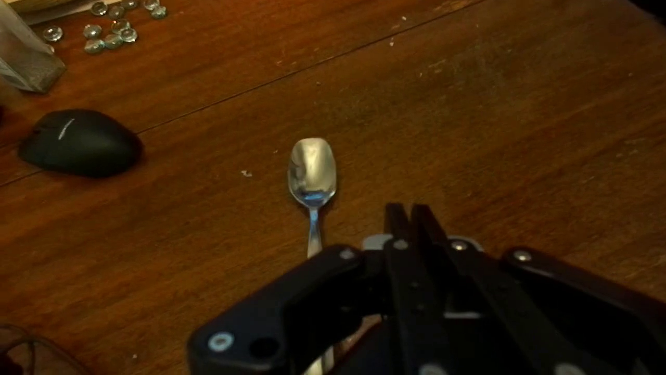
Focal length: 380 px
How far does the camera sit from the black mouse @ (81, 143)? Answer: 0.321 meters
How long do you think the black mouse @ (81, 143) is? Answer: 0.096 meters
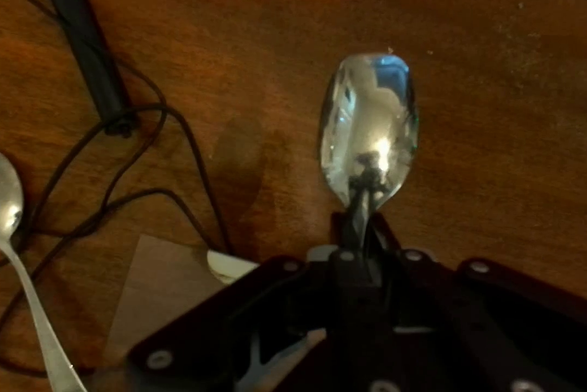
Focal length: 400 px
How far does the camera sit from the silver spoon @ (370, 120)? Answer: 0.152 meters
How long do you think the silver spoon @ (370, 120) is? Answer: 0.067 meters
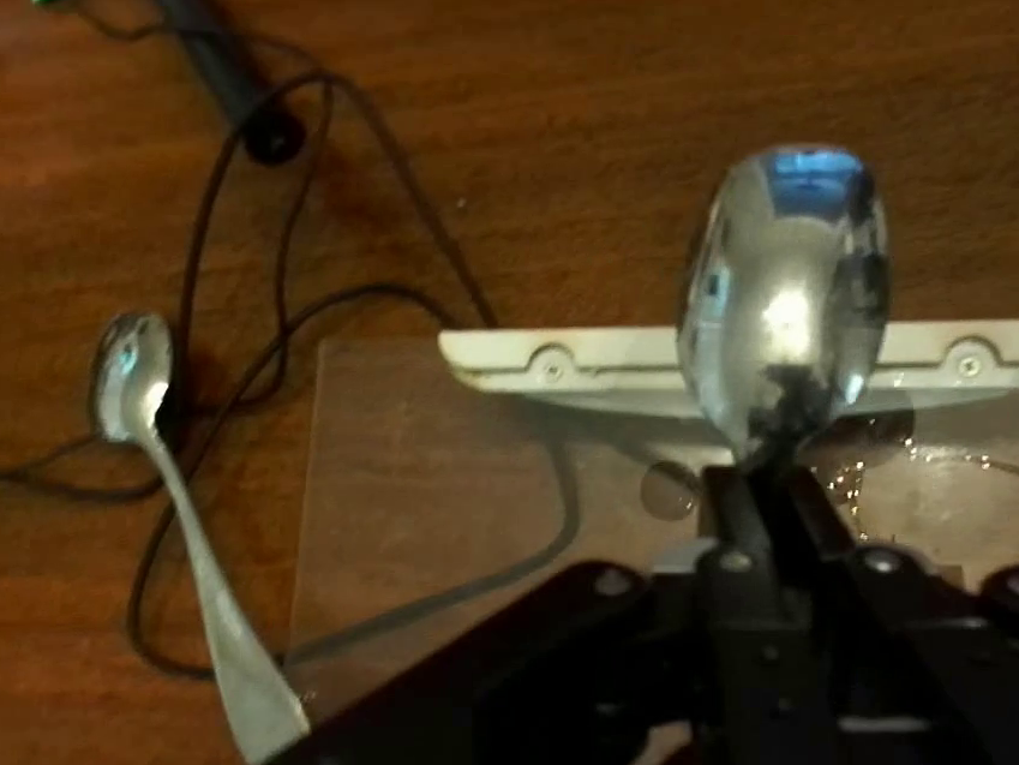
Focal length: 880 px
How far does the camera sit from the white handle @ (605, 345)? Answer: 0.265 meters
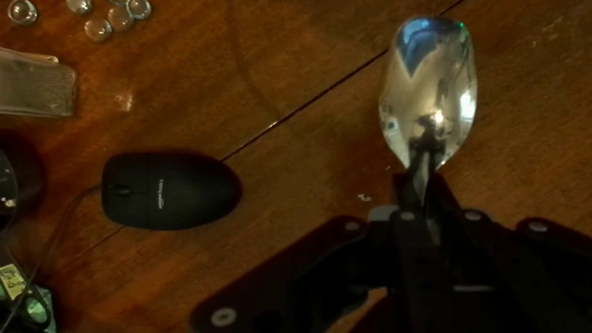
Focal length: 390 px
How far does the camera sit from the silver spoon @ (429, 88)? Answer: 0.155 meters
